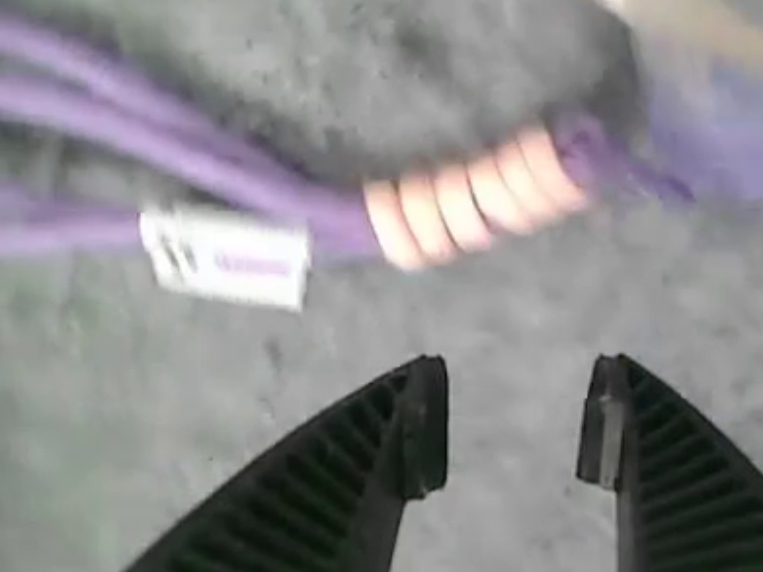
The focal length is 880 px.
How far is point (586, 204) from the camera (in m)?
0.169
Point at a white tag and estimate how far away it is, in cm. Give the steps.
Location: (223, 258)
Endpoints: (140, 240), (307, 271)
Apparent size = sqrt((307 - 140)**2 + (271 - 240)**2) = 170 px
Real size ~ 3.2 cm
Distance = focal length * real size / apparent size = 880 * 3.2 / 170 = 16.6 cm
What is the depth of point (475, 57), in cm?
15.5
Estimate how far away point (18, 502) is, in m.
0.208
